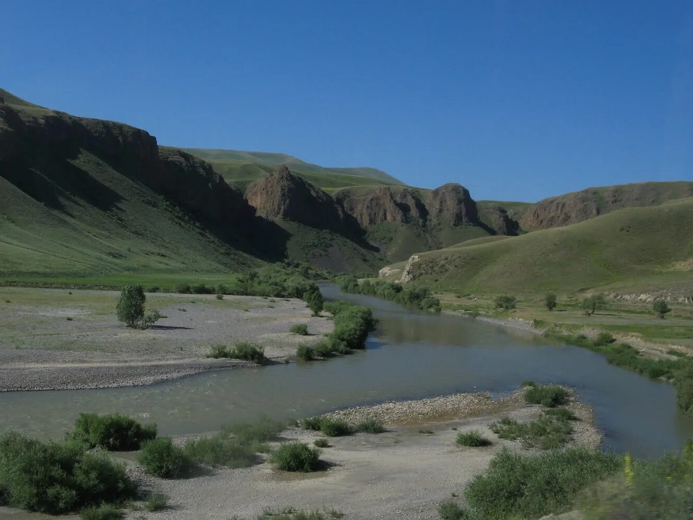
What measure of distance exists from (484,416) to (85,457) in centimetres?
1744

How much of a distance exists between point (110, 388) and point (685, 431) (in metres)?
24.3

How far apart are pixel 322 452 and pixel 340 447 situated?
48.5 inches

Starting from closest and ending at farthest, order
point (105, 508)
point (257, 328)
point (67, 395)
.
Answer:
point (105, 508) < point (67, 395) < point (257, 328)

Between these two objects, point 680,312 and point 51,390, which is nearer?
point 51,390

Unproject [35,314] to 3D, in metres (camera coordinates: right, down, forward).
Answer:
(-23.49, 4.15, 50.10)

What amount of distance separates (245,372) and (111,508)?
21.1 metres

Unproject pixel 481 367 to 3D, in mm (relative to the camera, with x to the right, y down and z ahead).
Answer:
(8672, 6910, 42895)

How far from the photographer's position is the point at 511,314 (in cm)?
7868

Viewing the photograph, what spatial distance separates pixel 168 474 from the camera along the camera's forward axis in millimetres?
17949

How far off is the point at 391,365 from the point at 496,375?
6.52 meters

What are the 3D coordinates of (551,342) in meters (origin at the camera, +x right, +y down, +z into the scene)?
(17.38, 7.08, 56.78)

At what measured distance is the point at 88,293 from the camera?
73.3 meters

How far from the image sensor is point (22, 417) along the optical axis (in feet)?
76.8

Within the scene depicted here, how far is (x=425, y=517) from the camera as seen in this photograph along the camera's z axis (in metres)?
15.9

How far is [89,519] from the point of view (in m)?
14.6

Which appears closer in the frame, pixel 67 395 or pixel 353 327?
pixel 67 395

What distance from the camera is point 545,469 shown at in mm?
14076

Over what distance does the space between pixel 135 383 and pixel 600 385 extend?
2478 cm

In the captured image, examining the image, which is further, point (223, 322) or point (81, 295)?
point (81, 295)

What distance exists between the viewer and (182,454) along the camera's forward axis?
18.8m

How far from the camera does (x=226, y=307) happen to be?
71183 millimetres

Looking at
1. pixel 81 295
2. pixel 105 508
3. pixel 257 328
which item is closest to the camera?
pixel 105 508
